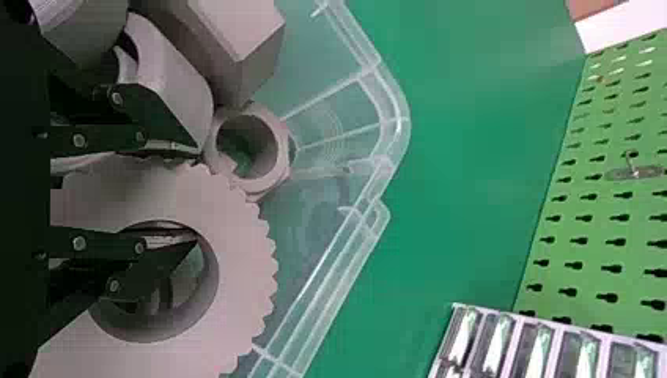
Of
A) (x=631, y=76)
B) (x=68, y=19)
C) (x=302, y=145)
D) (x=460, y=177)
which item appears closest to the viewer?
(x=68, y=19)

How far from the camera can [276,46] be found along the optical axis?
21.6cm

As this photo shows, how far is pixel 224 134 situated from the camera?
10.86 inches

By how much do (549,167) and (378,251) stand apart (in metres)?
0.486

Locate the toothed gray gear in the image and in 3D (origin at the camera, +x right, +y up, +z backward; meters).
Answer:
[236, 260], at (-0.045, -0.031, -0.155)

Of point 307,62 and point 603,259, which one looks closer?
point 307,62

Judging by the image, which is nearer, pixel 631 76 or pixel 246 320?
pixel 246 320

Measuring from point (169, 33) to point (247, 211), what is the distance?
12.0 centimetres

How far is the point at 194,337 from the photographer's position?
0.473ft

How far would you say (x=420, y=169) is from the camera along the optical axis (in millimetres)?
447

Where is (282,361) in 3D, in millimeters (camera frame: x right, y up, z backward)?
(-25, -81, -162)

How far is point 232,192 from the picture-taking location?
15.7 cm

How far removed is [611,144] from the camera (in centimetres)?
66.9

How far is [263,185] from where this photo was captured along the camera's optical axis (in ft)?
0.828

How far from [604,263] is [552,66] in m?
0.439

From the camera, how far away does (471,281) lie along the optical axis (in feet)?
1.602

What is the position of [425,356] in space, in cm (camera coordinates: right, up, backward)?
(11.2, -20.4, -41.9)

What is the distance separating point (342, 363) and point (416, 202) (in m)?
0.208
